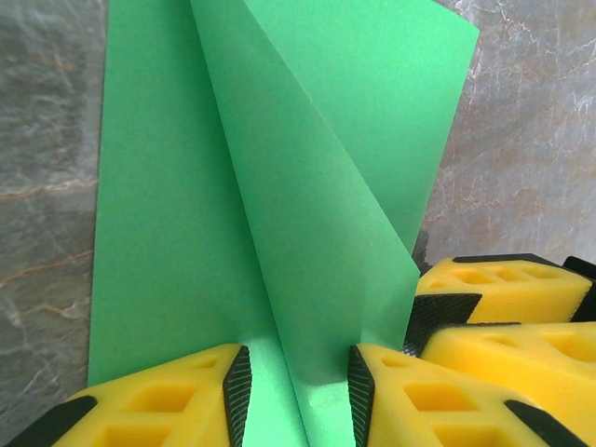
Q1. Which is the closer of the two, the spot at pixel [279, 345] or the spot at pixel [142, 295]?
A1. the spot at pixel [142, 295]

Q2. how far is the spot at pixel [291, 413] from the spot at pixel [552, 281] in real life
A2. roughly 87 mm

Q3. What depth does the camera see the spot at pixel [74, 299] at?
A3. roughly 66 mm

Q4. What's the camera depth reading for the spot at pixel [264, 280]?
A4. roughly 90 mm

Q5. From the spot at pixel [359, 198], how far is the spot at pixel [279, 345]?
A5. roughly 45 mm

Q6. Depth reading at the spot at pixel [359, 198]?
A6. roughly 90 mm

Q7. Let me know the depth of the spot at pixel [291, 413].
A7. roughly 108 mm

